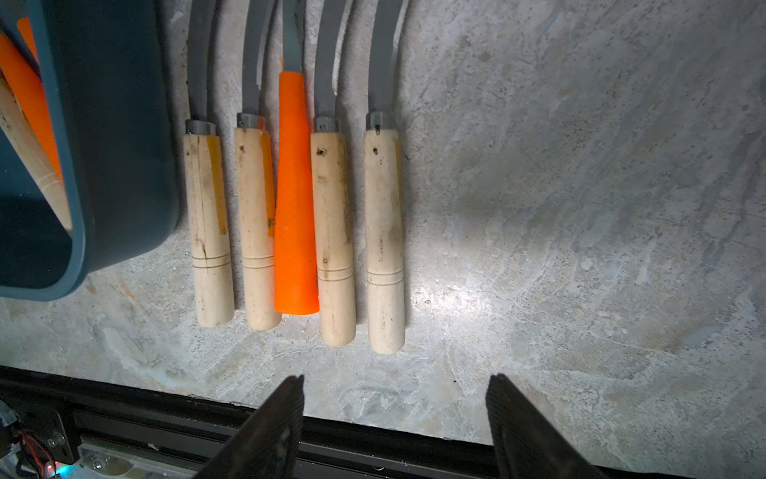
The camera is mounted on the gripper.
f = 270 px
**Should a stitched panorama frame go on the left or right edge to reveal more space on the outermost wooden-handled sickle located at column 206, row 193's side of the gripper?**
left

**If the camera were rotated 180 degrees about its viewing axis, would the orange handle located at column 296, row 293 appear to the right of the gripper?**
yes

